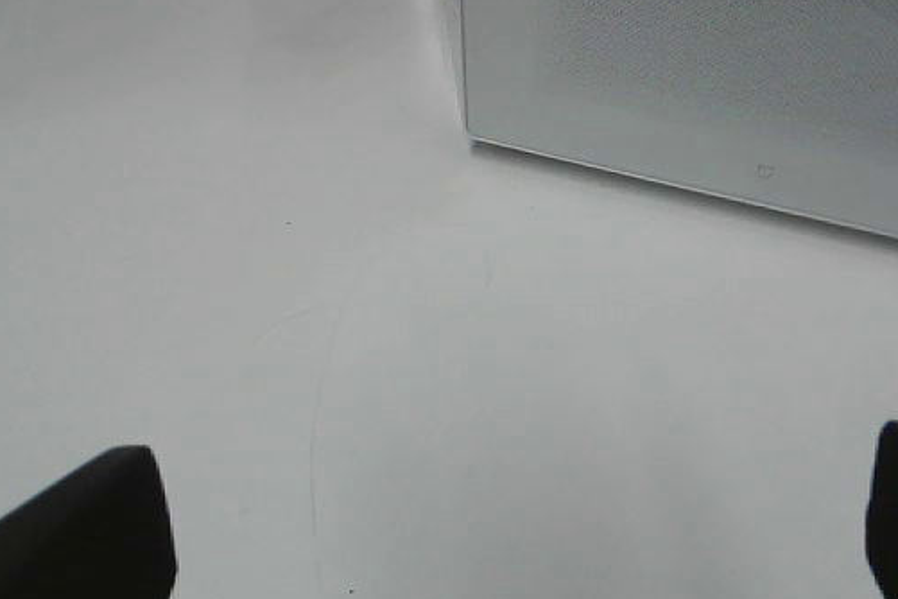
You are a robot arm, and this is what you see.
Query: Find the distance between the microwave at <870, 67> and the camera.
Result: 397 millimeters
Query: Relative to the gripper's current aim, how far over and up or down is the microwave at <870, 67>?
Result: right 159 millimeters; up 27 millimeters
